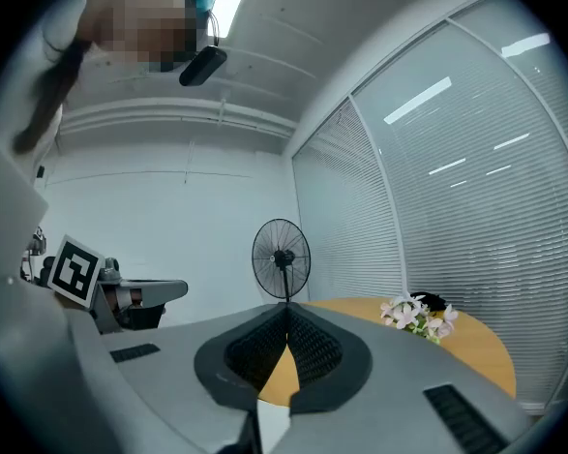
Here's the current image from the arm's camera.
depth to the black pedestal fan at (282, 258)	1.43 metres
camera depth of the point at (259, 209)	1.90 metres
the point at (345, 224) depth estimate	1.17 metres
